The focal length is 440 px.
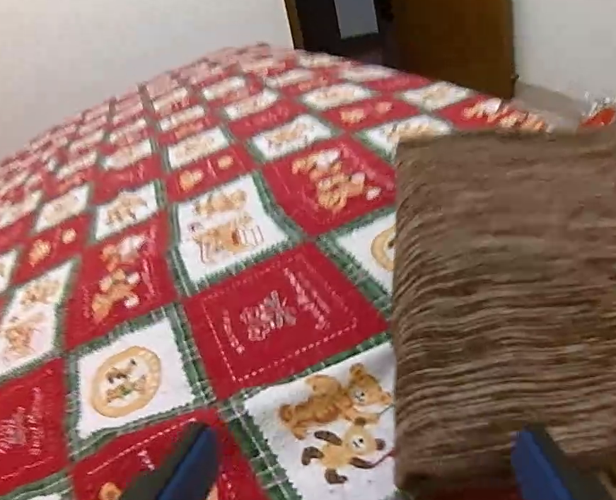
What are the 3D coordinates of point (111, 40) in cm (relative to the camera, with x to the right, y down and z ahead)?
(-100.7, -107.8, 185.0)

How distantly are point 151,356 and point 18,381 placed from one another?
0.407 feet

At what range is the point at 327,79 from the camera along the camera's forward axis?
648 millimetres

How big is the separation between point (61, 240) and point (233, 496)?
38.0cm

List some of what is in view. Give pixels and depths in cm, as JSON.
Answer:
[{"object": "fleecy red-and-white checked bedspread", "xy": [206, 284], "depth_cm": 28.4}]

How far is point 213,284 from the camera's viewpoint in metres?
0.281

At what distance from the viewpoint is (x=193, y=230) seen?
0.347 meters

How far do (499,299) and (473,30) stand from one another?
2433 millimetres

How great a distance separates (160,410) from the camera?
20.6cm

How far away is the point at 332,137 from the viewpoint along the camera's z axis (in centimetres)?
43.8

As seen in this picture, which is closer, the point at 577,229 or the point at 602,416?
the point at 602,416

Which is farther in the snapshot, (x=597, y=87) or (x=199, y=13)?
(x=199, y=13)

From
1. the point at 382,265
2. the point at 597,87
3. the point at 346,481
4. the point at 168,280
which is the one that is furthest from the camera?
the point at 597,87

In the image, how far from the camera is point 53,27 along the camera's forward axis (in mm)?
1668

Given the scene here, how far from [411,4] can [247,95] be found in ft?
7.515

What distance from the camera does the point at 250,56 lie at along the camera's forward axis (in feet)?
3.316

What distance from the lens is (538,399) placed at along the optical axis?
5.24 inches

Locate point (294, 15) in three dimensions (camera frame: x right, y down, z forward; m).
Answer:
(-0.112, -1.338, 2.216)
